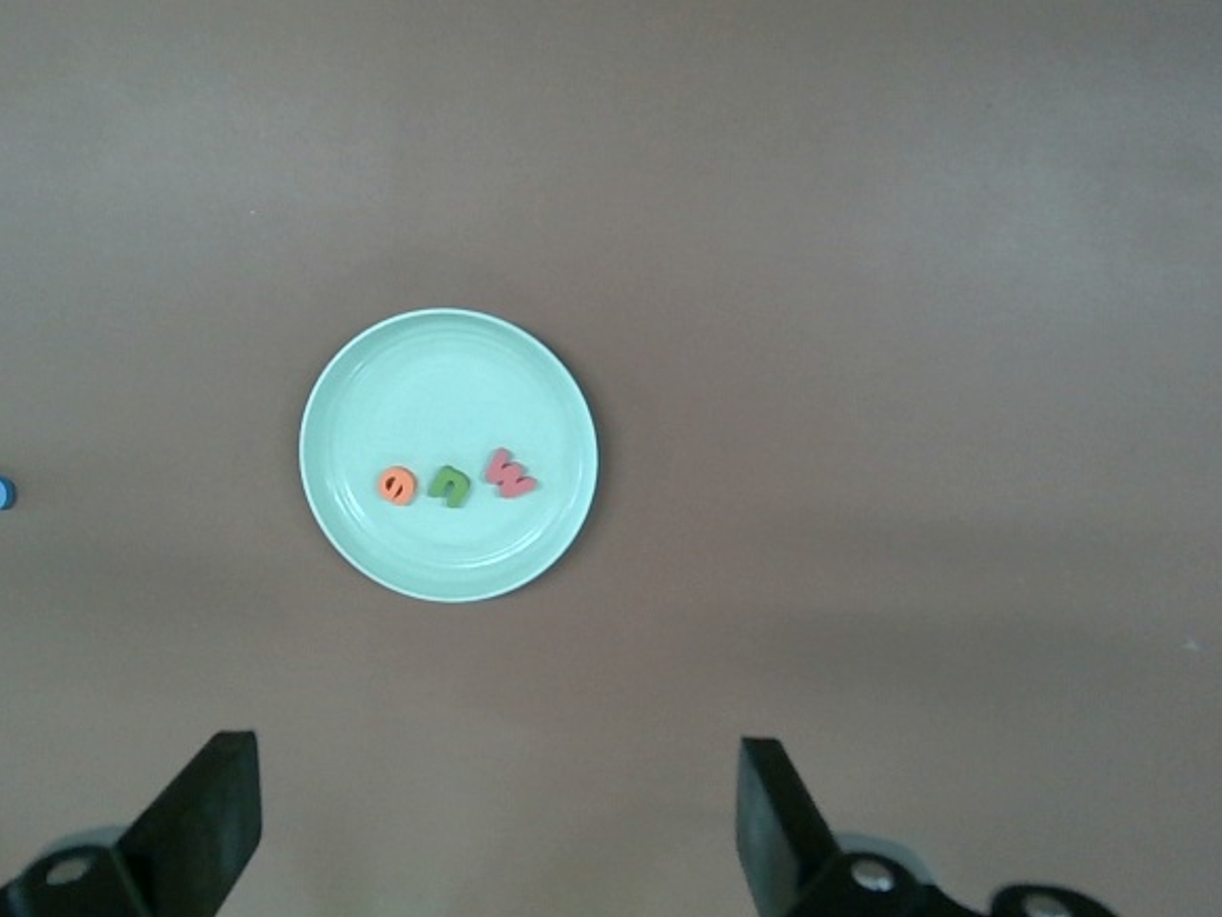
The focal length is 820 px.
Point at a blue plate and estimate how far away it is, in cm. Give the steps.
Position in the image: (443, 386)
Endpoints: (343, 349), (553, 560)
Apparent size = sqrt((553 - 343)^2 + (560 - 349)^2) = 298 px
Physical size: about 19.8 cm
Distance from the camera = focal length * physical size / apparent size = 820 * 19.8 / 298 = 54.5 cm
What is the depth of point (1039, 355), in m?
0.536
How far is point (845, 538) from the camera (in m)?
0.565
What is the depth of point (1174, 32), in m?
0.498
